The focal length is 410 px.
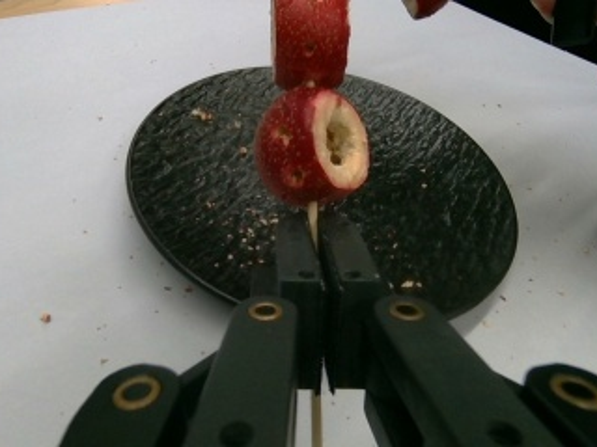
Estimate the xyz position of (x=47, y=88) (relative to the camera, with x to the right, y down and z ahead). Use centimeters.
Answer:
(-17.3, -9.3, 26.7)

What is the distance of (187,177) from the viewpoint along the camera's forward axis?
21.0cm

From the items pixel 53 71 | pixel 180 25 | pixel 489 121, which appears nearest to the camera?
pixel 53 71

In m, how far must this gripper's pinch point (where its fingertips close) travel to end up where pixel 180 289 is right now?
0.090

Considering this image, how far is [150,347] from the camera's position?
6.32 inches

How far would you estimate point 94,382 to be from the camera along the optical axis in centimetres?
14.8

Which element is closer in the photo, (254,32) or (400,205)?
(400,205)

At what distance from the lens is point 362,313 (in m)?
0.075

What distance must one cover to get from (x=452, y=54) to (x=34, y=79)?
0.372 meters

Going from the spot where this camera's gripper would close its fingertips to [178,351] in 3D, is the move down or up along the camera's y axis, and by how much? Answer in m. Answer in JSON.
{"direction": "down", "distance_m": 0.045}

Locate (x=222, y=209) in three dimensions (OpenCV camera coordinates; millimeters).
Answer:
(-38, -7, 203)

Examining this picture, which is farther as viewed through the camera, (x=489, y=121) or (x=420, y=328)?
(x=489, y=121)

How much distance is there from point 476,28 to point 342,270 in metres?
0.495

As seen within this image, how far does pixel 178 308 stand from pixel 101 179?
9.5cm

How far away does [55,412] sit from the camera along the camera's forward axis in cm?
13.9

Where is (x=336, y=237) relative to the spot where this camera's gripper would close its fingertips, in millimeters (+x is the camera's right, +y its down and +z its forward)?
(6, -5, -26)

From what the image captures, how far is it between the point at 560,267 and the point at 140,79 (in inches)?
11.75

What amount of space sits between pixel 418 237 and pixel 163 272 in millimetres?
129

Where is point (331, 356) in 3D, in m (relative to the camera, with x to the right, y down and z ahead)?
(0.006, 0.026, 0.080)

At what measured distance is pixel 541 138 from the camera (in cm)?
32.6

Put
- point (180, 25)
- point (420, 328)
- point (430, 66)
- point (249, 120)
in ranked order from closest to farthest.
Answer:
1. point (420, 328)
2. point (249, 120)
3. point (180, 25)
4. point (430, 66)

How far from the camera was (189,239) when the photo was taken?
0.583 ft

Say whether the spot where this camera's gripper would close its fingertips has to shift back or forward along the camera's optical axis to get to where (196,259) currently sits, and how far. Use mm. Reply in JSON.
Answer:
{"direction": "forward", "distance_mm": 54}

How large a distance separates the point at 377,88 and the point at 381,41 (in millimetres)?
144

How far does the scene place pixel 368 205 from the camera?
227 mm

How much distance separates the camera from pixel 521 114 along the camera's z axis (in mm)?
348
